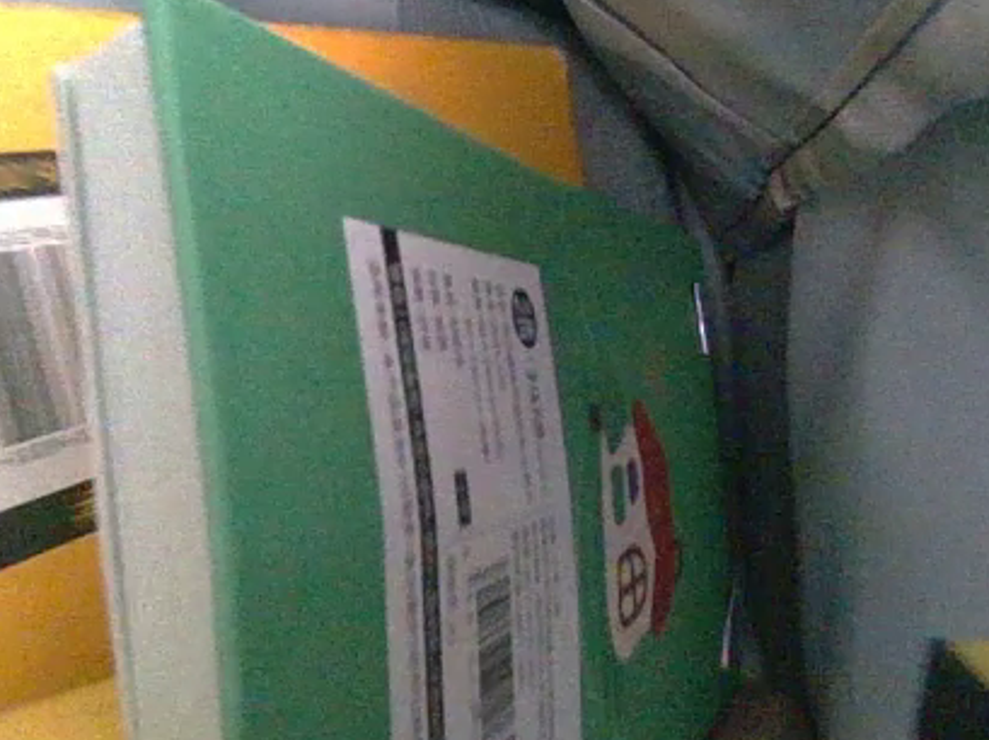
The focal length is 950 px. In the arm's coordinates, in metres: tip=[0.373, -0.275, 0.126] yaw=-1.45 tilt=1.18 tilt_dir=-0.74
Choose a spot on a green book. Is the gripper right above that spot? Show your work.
Green book: pixel (385, 559)
Where the gripper would land: (475, 677)
Offset right in the image ≈ -0.016 m
Offset up in the image ≈ 0.013 m
Image right, in the arm's axes = (cos(yaw), sin(yaw)) = (cos(-1.45), sin(-1.45)) = (0.121, -0.993)
Image up, in the arm's axes = (-sin(yaw), cos(yaw)) = (0.993, 0.121)
Move = offset right * image right + offset up * image up = -0.016 * (0.121, -0.993) + 0.013 * (0.993, 0.121) = (0.011, 0.017) m
Target = tip + move = (0.373, -0.275) + (0.011, 0.017) = (0.384, -0.258) m
Length of the move = sqrt(0.011^2 + 0.017^2) = 0.02025 m
Lined up (within 0.02 m)? 0.02025 >= 0.02, so no
